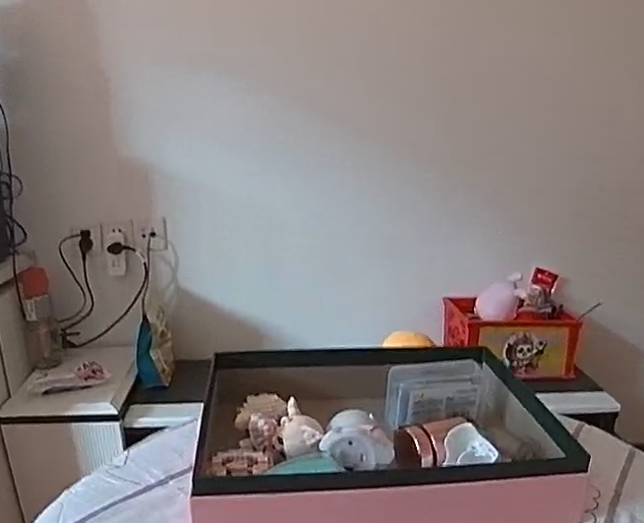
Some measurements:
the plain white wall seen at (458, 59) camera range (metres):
1.56
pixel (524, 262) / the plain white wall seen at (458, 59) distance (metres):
0.59
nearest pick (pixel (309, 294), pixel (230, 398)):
pixel (230, 398)
